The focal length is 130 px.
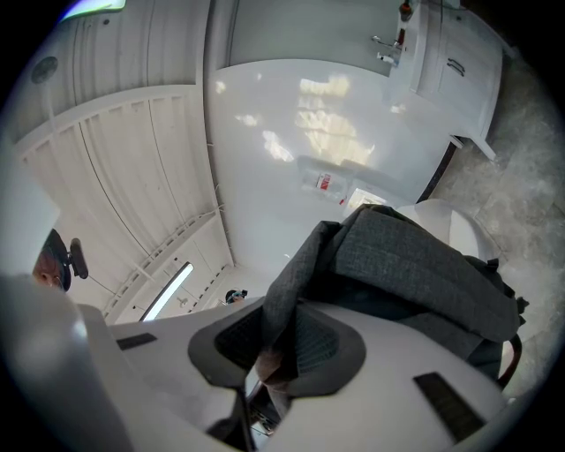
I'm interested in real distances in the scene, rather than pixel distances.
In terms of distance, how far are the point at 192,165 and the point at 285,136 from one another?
1340mm

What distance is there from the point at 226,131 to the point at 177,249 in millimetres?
1724

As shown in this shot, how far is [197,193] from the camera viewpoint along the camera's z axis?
182.6cm

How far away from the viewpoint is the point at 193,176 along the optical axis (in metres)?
1.641

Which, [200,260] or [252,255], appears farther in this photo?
[252,255]

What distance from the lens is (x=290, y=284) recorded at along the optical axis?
9.1 centimetres

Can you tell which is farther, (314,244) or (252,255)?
(252,255)

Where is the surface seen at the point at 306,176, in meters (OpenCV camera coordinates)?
(0.205, -0.517, 1.160)

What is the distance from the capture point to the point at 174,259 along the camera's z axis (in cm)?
179.9

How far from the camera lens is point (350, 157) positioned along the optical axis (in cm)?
107.7

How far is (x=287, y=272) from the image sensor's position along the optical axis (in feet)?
0.317

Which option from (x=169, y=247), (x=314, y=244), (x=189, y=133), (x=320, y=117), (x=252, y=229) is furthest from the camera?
(x=252, y=229)

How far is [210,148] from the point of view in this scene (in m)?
1.559

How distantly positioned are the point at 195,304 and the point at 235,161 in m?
3.192

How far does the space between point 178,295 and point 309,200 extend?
2858 millimetres

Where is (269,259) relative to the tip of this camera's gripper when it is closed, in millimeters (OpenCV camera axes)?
(-297, 514, 2655)

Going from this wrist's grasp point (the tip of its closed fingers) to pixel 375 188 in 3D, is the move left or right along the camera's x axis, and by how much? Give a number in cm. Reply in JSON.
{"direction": "right", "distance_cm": 85.2}

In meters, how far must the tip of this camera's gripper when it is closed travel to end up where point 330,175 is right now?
1.236

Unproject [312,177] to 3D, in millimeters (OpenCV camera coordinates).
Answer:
(255, -498, 1132)

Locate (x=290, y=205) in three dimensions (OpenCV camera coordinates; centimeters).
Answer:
(7.3, -35.5, 170.1)

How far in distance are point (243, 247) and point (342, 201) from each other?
91.50 inches

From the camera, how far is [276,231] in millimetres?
2127

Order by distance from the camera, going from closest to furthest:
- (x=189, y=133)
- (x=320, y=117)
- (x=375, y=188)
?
(x=320, y=117), (x=375, y=188), (x=189, y=133)

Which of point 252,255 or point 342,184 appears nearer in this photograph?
point 342,184

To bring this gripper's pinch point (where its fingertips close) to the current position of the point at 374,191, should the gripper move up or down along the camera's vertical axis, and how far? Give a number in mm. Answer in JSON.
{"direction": "up", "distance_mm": 414}

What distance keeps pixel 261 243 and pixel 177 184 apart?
1.671m
